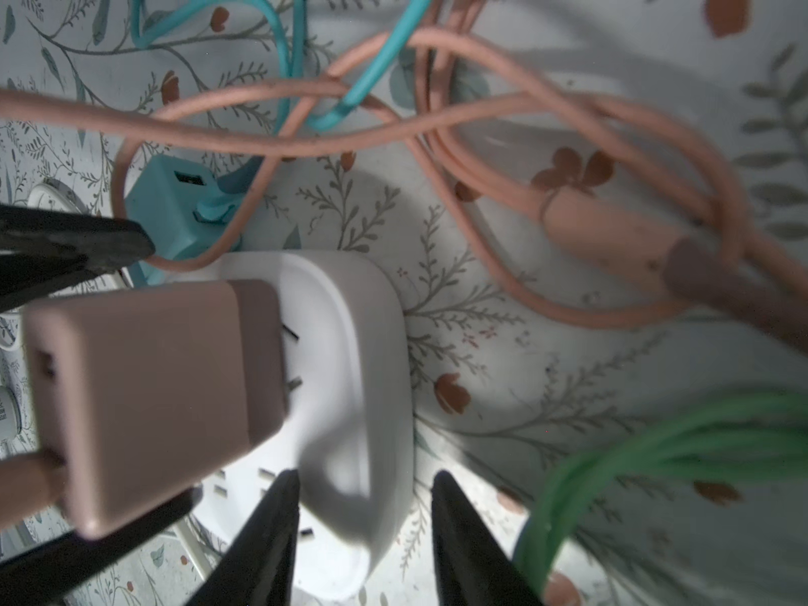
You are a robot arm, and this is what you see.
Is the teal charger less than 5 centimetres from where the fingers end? No
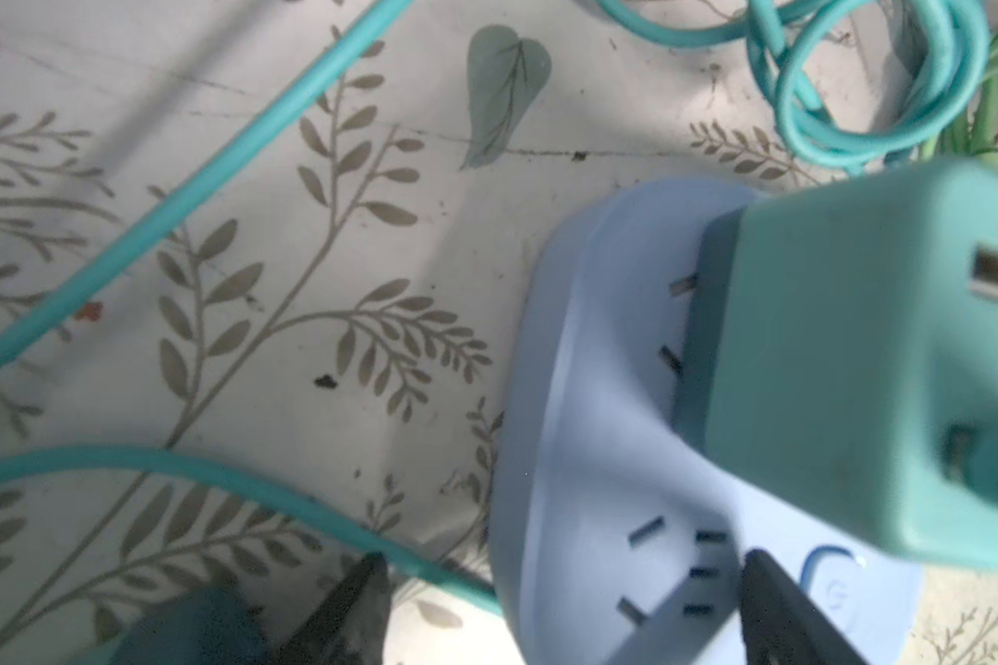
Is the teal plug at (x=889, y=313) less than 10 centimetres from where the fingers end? Yes
